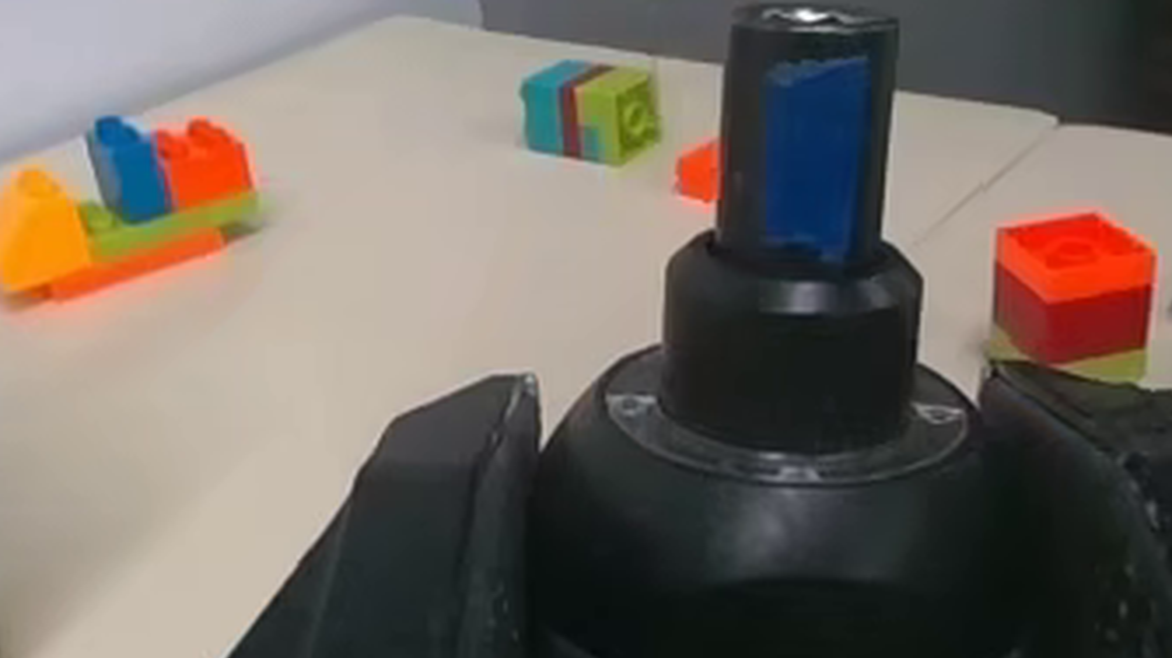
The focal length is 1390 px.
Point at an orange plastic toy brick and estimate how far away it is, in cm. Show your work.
Location: (1072, 274)
Edges: (995, 288), (1152, 288)
Size in pixels = 1152 - 995 = 157 px
True size ≈ 4.0 cm
Depth = focal length × true size / size in pixels = 1390 × 4.0 / 157 = 35.4 cm
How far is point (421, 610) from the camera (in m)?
0.068
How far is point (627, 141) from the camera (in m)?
0.566
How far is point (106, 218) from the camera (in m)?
0.492
